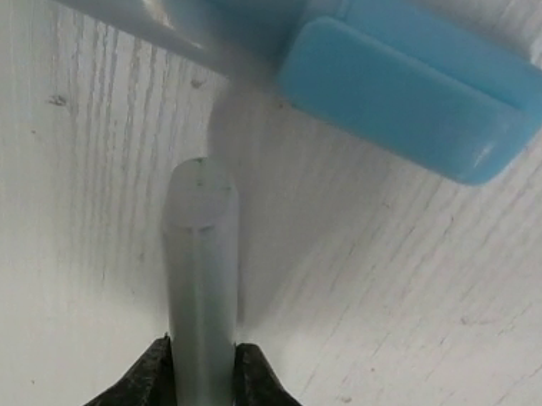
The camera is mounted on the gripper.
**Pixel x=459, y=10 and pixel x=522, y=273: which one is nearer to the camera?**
pixel x=459, y=10

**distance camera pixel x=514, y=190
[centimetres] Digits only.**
13.0

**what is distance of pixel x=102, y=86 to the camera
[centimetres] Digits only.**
11.9

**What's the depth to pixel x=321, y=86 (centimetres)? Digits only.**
9.0

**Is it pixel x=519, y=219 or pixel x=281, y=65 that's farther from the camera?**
pixel x=519, y=219

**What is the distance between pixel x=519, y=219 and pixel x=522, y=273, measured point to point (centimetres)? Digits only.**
1.9

